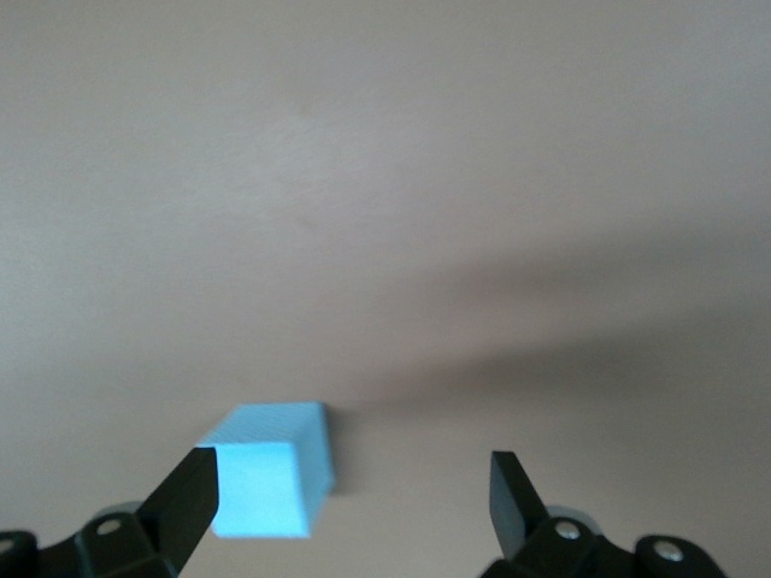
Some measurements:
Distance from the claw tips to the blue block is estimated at 11.6cm.
